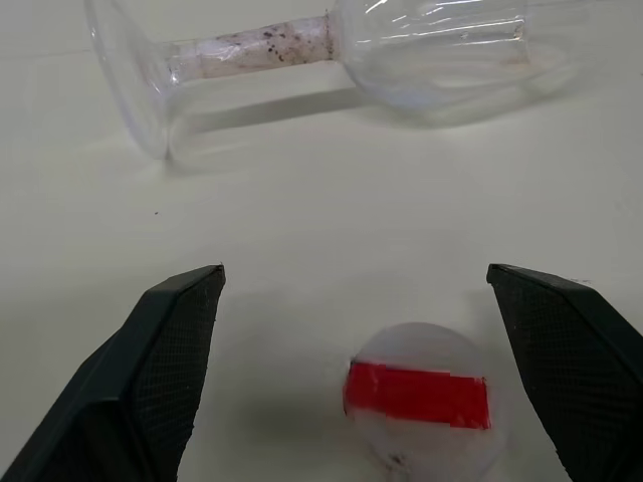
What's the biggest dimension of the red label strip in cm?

I'd say 3.1 cm.

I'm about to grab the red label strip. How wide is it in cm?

1.0 cm, roughly.

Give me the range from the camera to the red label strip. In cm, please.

Approximately 8.7 cm.

